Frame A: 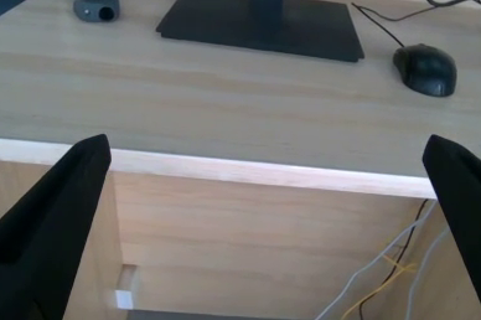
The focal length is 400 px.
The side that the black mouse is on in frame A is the right.
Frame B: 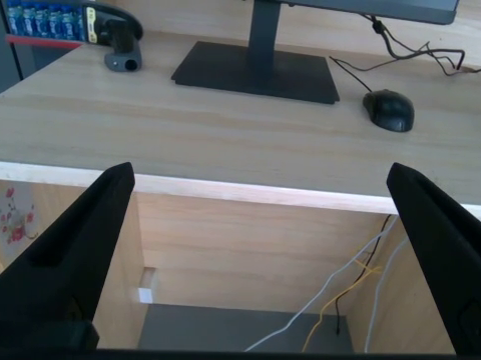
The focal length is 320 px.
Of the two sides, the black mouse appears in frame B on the right.
